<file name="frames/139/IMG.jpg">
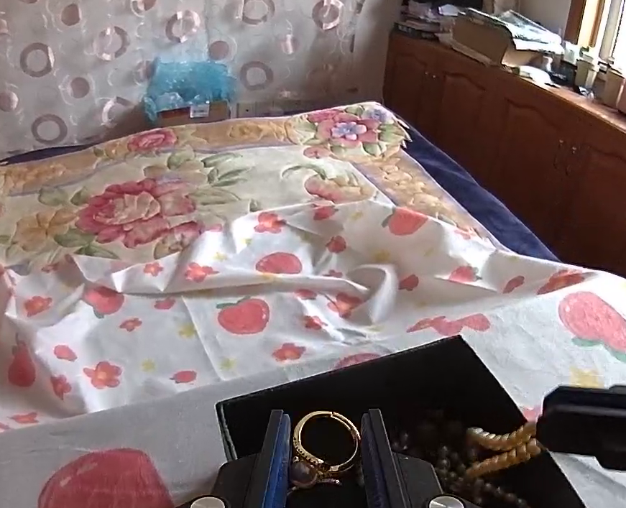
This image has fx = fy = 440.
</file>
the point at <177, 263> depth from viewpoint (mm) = 751
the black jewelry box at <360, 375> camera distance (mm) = 195
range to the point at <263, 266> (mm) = 763
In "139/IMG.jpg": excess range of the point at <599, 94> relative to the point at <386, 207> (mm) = 557
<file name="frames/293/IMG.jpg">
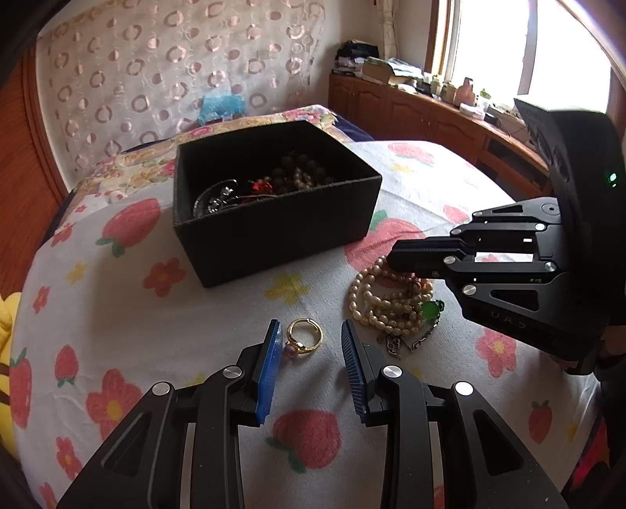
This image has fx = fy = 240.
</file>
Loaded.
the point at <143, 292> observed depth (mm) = 144
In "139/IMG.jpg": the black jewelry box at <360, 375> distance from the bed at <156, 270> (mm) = 619
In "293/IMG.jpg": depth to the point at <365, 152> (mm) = 295
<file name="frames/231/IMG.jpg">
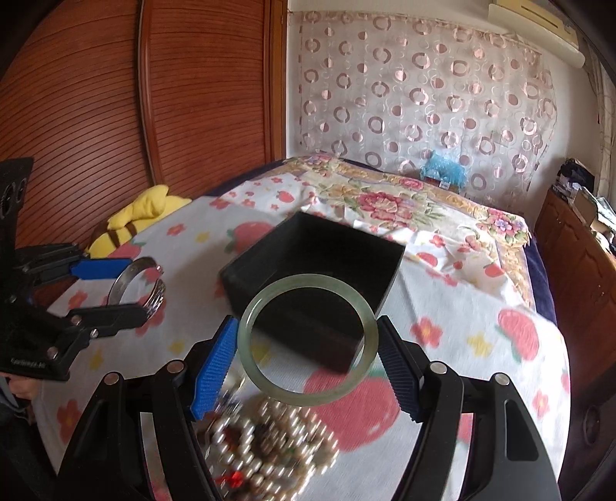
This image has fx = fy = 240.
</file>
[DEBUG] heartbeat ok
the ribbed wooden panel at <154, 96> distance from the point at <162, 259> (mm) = 741
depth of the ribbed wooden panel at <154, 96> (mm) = 570
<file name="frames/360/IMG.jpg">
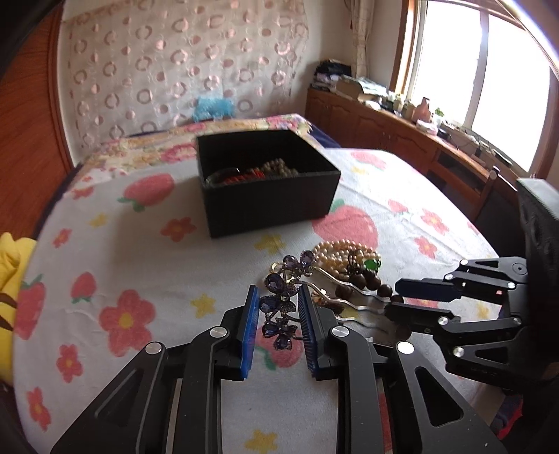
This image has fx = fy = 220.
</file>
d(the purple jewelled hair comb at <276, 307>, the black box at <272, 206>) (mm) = 98
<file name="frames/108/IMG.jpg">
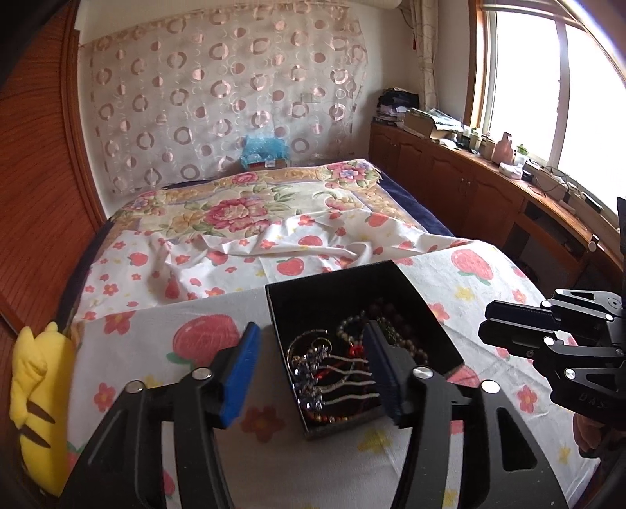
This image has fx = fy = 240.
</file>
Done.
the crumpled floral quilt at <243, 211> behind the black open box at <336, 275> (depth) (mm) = 749
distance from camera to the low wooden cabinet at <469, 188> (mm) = 1166
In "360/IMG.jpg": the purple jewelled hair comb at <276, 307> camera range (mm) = 121
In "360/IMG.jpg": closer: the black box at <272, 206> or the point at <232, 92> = black box at <272, 206>
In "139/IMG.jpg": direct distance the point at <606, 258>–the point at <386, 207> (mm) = 888
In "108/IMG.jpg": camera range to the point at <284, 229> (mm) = 841
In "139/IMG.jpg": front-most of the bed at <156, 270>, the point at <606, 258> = bed at <156, 270>
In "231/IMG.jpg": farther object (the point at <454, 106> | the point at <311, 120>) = point at <311, 120>
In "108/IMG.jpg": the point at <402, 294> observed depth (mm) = 217
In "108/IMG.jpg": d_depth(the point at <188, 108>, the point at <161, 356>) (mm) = 1142
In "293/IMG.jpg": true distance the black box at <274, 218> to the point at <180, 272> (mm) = 85
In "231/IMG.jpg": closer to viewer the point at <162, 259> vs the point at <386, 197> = point at <162, 259>
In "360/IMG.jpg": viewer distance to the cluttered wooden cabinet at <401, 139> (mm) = 1161
